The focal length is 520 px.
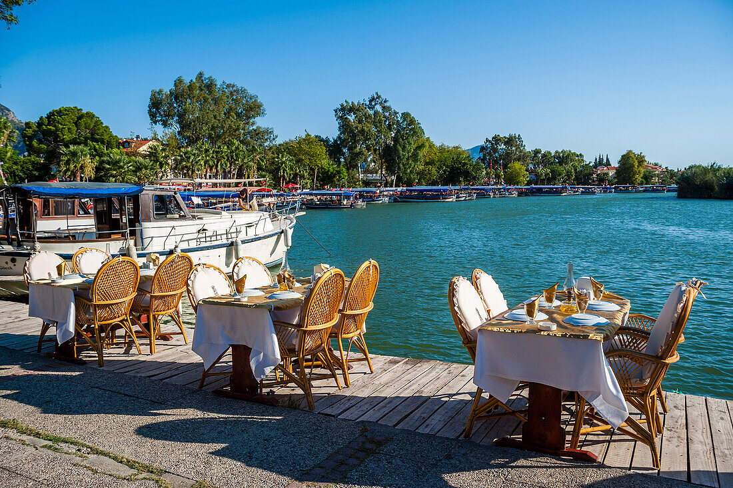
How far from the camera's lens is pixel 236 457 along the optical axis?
3869 millimetres

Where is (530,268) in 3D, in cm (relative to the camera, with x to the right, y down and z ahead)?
(731, 109, 2305)

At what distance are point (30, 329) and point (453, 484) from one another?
765cm

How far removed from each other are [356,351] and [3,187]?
11.8 m

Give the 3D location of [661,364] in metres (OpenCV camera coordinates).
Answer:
(2.20, 0.90, 3.86)

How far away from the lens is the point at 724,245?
101 feet

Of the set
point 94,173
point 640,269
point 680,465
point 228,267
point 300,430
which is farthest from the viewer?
point 94,173

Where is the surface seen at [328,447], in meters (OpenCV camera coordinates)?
(-0.30, 1.59, 4.05)

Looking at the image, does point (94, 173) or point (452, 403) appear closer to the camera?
point (452, 403)

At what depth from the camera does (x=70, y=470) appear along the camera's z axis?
144 inches

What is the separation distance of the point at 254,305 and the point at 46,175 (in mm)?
69696

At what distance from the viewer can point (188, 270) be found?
752cm

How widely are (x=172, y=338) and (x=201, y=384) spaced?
8.27 ft

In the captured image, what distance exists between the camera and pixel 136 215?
52.7 feet

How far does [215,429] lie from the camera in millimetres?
4414

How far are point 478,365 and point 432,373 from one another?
1.92 m

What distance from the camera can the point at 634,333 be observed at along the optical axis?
15.1 ft

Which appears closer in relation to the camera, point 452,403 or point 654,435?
point 654,435

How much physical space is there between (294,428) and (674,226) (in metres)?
48.1

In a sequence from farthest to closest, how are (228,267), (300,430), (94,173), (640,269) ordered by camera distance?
(94,173), (640,269), (228,267), (300,430)

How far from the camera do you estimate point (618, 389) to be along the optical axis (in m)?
3.69

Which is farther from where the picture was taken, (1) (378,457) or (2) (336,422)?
(2) (336,422)

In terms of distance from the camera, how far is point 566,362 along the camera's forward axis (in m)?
3.79
